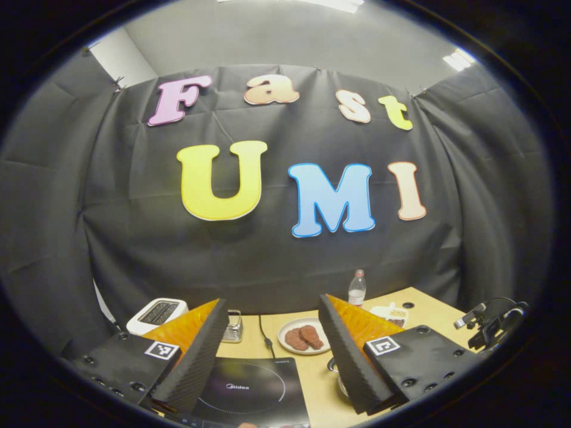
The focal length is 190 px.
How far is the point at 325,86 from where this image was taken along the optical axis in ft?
2.817

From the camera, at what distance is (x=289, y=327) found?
23.07 inches

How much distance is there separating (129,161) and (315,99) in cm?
98.6

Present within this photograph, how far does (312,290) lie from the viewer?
2.472 feet

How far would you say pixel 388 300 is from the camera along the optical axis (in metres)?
0.706

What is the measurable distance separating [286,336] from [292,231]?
447 millimetres

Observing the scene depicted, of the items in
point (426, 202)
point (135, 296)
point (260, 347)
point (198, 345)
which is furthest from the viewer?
point (426, 202)

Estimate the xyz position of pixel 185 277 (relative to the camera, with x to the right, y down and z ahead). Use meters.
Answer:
(-0.395, 0.291, 0.650)

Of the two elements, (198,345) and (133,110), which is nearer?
(198,345)

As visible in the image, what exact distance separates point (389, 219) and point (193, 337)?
0.914 metres

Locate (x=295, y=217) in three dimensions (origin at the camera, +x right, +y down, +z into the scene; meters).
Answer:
(0.038, 0.014, 0.730)

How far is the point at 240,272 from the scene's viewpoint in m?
0.694

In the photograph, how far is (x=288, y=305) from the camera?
2.427ft

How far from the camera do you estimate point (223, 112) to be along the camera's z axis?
746 millimetres

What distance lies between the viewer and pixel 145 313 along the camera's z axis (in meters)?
0.381

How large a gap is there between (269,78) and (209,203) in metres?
0.900

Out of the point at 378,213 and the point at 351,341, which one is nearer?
the point at 351,341

